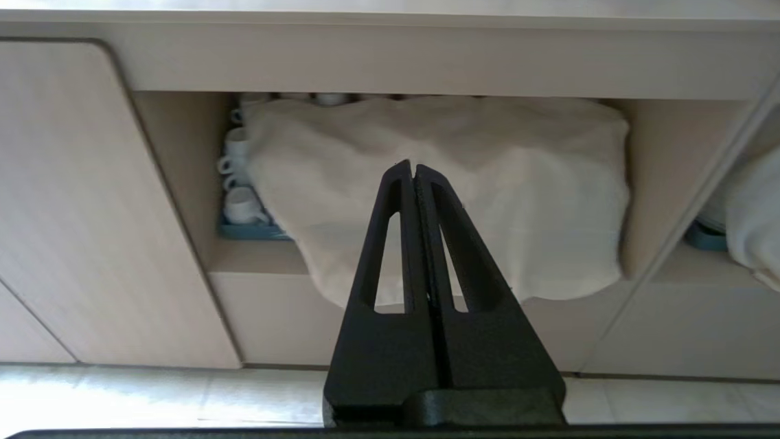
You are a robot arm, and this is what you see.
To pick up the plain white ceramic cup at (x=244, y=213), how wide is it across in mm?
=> 72 mm.
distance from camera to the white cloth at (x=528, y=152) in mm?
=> 764 mm.
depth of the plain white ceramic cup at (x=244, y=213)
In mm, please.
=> 867 mm.
